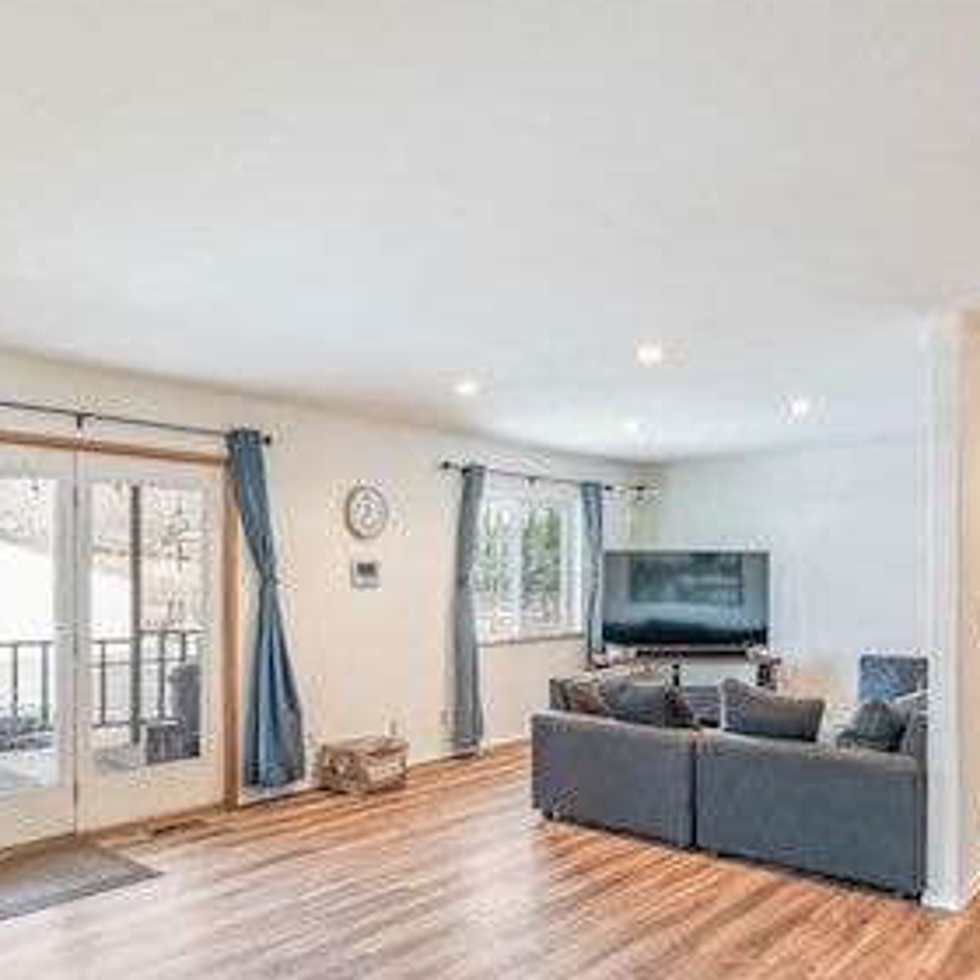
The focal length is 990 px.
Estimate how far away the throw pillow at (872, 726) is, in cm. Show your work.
Edges: (840, 730), (907, 730)
True size: about 29.2 cm
Apparent size = 907 - 840 = 67 px
Depth = focal length * true size / apparent size = 990 * 29.2 / 67 = 431.5 cm
